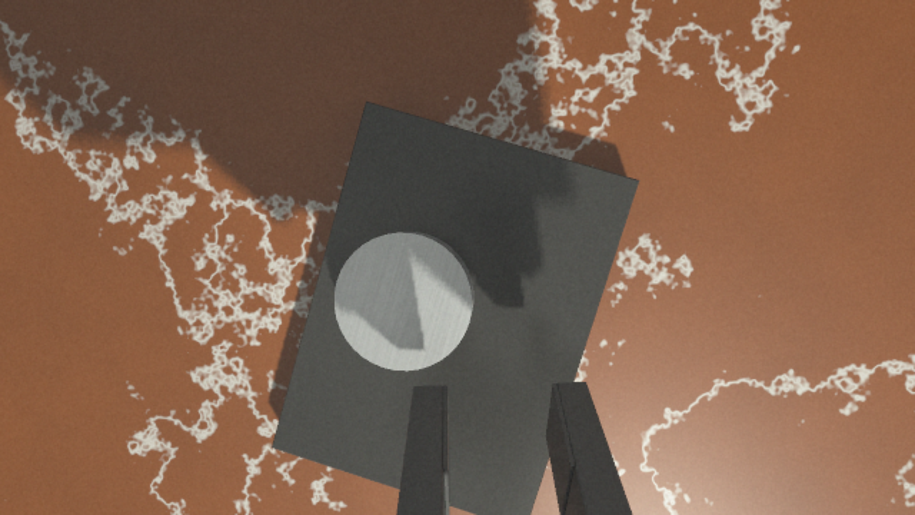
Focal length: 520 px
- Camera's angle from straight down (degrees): 6
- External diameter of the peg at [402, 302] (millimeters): 40
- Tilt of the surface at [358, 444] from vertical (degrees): 90
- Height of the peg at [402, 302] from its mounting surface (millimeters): 13
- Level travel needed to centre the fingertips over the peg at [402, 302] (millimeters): 36
